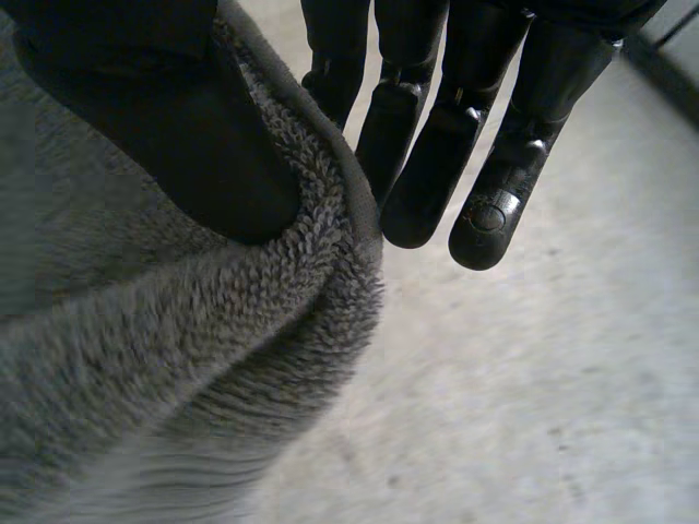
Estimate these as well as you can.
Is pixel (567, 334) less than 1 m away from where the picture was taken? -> Yep
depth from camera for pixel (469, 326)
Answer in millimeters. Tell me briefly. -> The distance between the lens and pixel (469, 326) is 663 mm.
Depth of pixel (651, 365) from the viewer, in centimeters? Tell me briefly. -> In this image, the depth of pixel (651, 365) is roughly 74.0 cm.
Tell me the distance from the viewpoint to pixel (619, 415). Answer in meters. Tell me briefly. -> Pixel (619, 415) has a depth from the camera of 0.676 m.
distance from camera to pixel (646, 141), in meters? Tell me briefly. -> The camera is separated from pixel (646, 141) by 1.036 m.
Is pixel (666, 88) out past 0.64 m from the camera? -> Yep
